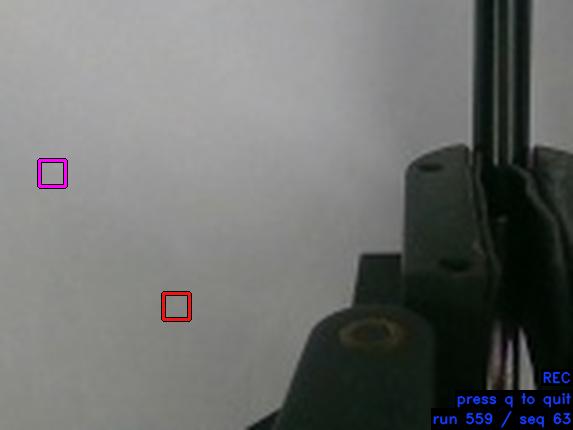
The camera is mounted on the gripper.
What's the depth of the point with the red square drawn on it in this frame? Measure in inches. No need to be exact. Approx. 5 inches.
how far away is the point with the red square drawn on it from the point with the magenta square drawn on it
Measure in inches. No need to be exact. Approx. 1 inch.
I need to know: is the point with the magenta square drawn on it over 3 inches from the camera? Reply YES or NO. YES.
